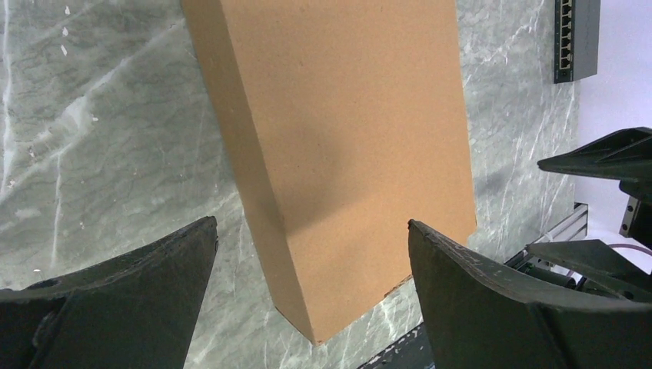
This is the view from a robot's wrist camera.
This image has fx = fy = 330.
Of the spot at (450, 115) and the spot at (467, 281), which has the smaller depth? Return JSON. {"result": "spot at (467, 281)"}
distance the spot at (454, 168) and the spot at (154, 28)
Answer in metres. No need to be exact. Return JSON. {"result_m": 0.23}
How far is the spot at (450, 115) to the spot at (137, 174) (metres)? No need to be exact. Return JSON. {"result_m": 0.22}
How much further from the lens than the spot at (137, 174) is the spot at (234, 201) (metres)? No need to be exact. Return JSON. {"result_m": 0.04}
